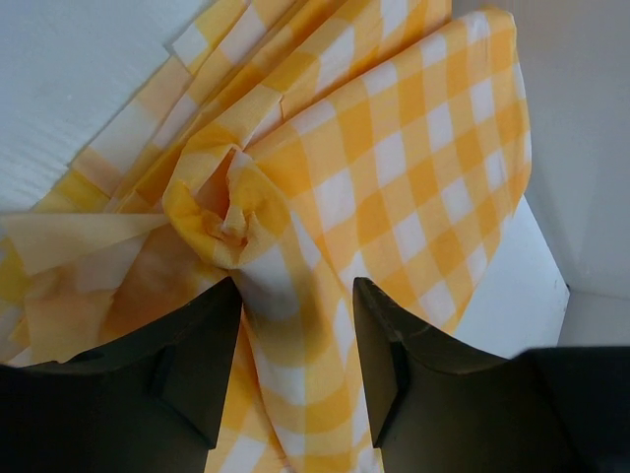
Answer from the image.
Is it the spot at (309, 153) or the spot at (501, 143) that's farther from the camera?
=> spot at (501, 143)
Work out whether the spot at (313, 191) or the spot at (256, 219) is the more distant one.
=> spot at (313, 191)
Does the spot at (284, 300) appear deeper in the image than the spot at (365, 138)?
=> No
